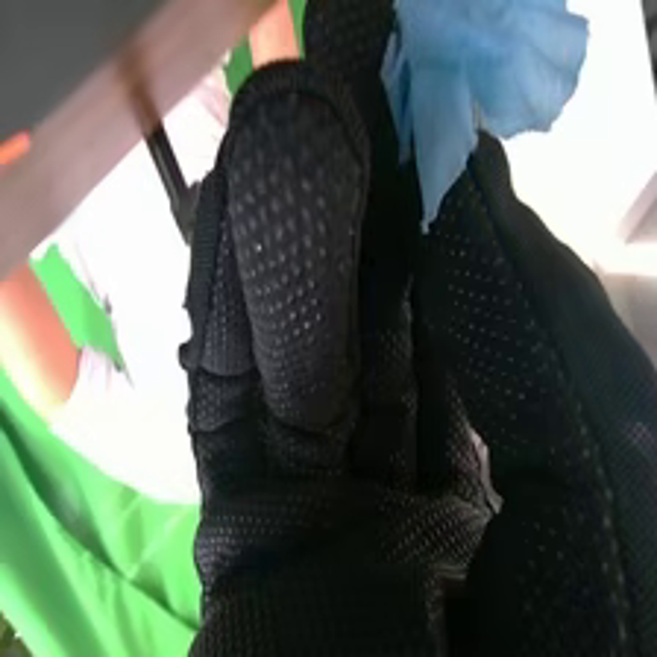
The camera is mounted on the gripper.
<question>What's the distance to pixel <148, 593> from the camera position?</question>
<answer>Looks like 1228 mm.</answer>
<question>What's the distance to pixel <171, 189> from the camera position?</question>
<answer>Looks like 339 mm.</answer>
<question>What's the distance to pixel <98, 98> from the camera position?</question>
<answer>Looks like 201 mm.</answer>
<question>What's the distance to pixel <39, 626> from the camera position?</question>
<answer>Looks like 1115 mm.</answer>
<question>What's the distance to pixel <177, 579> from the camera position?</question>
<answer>Looks like 1246 mm.</answer>
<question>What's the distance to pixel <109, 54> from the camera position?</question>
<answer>Looks like 178 mm.</answer>
